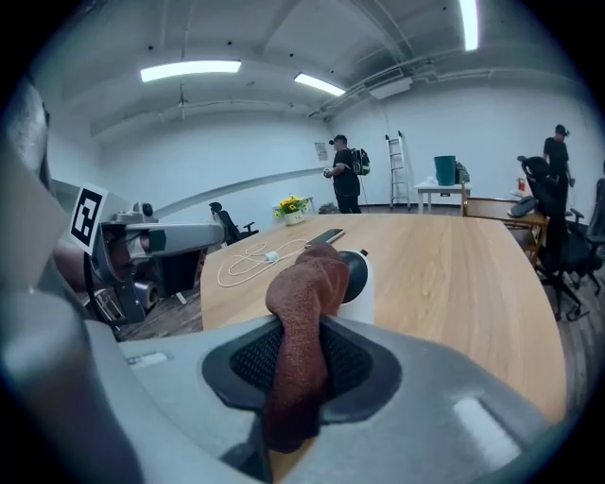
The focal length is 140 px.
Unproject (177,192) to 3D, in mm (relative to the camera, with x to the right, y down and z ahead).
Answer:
(-2274, -906, 1982)

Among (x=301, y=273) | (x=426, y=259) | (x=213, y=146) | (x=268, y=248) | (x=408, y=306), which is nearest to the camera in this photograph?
(x=301, y=273)

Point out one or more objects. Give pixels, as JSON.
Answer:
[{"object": "cloth", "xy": [303, 303]}]

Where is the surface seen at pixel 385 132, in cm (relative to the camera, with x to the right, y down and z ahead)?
(208.2, -283.1, 283.9)

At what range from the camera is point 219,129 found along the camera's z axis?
85.65 inches

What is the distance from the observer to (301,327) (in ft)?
0.274

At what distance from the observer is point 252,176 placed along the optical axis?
9.092 ft

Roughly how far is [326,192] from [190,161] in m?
3.473

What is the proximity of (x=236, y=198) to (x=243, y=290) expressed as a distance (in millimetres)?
2833

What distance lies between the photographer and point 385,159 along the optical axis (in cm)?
314.6

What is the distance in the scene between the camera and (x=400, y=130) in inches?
100.38

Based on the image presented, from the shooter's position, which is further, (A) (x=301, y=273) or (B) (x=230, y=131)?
(B) (x=230, y=131)

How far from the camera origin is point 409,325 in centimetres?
15.0

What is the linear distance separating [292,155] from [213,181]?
1.984 metres

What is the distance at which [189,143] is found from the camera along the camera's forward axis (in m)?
1.918

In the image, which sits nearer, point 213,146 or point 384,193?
point 213,146

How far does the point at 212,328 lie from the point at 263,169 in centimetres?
327.1

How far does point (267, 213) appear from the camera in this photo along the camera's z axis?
3129 millimetres
